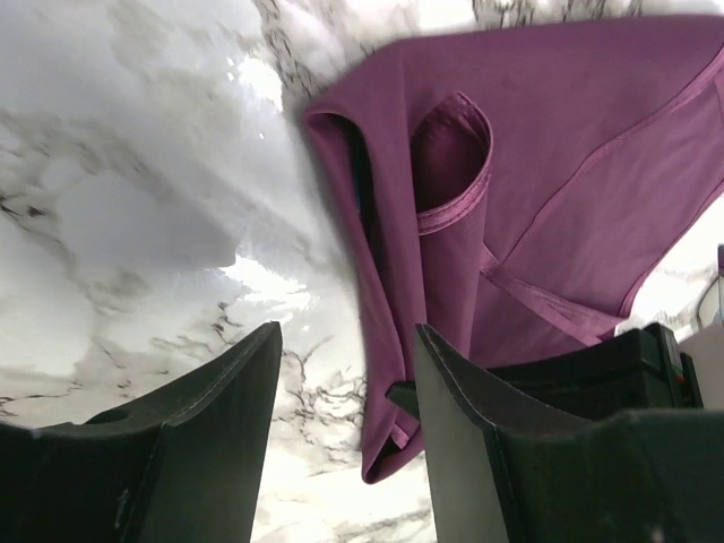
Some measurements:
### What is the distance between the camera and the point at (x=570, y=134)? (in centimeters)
Approx. 21.4 cm.

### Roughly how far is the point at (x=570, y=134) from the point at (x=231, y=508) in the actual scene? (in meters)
Approx. 0.212 m.

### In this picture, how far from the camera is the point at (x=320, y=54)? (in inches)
Approx. 5.4 in.

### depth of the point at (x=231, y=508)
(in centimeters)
Approx. 9.4 cm.

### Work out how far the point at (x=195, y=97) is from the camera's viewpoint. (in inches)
Approx. 5.0 in.

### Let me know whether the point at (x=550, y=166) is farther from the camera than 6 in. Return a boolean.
True

